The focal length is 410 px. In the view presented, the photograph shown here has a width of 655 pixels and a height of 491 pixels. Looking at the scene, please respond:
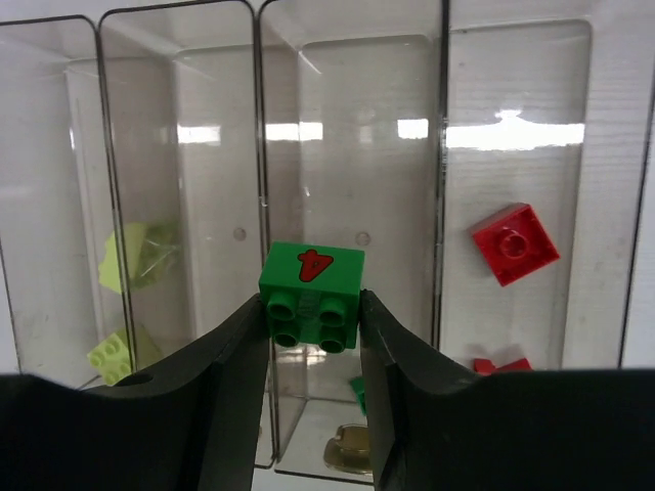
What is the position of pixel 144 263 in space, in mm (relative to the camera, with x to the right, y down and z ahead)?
(-103, 8, 225)

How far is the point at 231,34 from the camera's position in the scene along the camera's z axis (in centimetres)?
23.1

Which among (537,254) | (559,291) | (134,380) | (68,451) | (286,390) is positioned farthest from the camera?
(286,390)

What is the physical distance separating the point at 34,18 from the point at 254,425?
0.974 ft

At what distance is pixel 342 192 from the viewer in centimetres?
24.0

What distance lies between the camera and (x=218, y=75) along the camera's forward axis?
24.0 centimetres

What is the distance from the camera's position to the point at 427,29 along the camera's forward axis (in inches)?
8.38

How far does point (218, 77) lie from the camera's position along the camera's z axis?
0.241m

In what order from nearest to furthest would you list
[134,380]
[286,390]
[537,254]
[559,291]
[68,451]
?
[68,451] → [134,380] → [537,254] → [559,291] → [286,390]

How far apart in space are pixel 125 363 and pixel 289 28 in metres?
0.233

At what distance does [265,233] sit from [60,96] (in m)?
0.189

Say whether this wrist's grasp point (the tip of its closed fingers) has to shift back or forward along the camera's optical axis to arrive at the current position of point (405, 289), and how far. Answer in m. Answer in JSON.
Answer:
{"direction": "forward", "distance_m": 0.095}

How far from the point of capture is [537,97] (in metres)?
0.211

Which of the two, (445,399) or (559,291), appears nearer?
(445,399)

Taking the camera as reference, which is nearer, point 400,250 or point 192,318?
point 400,250

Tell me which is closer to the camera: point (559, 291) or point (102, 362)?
point (559, 291)

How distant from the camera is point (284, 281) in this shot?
0.137 metres

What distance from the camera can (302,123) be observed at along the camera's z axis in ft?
0.775

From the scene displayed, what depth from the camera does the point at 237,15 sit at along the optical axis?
21.2cm

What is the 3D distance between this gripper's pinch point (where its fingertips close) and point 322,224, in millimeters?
102

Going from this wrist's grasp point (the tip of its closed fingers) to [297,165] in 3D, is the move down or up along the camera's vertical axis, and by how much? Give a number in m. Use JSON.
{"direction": "up", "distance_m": 0.069}

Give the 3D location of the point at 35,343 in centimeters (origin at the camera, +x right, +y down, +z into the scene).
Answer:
(-22.6, 7.3, 30.7)

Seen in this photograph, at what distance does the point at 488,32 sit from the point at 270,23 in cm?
11.5

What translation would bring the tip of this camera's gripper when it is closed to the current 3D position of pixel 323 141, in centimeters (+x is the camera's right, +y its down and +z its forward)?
(0.2, -8.1, 8.7)

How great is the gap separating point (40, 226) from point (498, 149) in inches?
12.16

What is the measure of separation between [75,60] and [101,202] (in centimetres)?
9.1

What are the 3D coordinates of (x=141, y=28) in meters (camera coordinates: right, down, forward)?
(-0.094, -0.110, 0.200)
